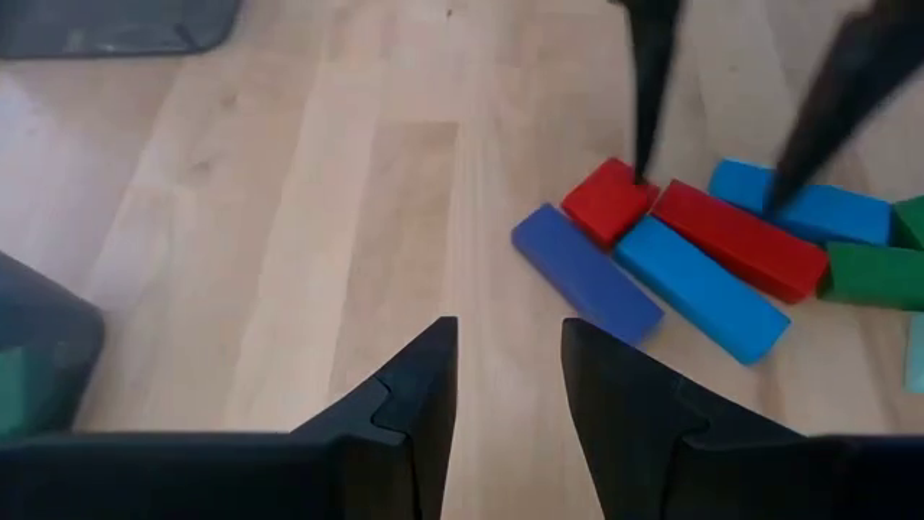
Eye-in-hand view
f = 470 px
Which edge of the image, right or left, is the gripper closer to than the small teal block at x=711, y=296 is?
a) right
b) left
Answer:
b) left
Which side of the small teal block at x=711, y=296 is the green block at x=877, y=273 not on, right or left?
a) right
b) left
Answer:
b) left
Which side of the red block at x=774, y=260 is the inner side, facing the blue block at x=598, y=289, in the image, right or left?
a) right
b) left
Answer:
b) left
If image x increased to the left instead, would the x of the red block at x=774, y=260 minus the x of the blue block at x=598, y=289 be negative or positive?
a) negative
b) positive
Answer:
a) negative
